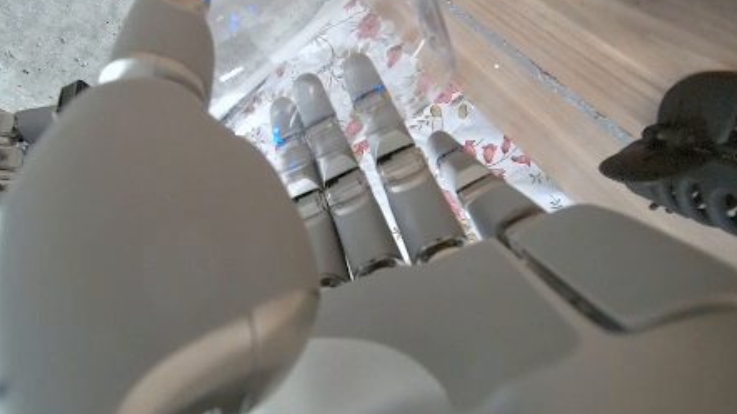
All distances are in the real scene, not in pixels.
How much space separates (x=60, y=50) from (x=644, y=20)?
85.7 centimetres

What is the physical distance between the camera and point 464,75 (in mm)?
486

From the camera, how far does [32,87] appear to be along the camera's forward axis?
2.072ft

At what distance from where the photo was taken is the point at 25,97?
2.089 feet

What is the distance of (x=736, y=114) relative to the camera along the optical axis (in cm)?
14.7

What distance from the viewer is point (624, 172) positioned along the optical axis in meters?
0.167

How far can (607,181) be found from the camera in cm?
34.2

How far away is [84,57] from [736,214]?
0.893 metres

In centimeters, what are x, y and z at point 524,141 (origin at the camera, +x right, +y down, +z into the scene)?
(18.4, -7.5, 48.4)

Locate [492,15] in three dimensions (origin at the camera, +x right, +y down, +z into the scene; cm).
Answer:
(8.7, -12.7, 27.7)

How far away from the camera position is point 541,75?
0.290 meters

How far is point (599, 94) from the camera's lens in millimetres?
241

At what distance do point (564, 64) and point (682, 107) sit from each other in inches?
3.73

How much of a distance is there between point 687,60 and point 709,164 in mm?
41

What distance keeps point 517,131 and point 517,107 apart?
81 millimetres

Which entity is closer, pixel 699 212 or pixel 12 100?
pixel 699 212

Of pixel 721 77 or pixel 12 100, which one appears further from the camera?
pixel 12 100

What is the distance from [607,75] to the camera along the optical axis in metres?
0.216

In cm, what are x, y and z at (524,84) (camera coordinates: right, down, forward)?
(12.7, -9.5, 33.1)
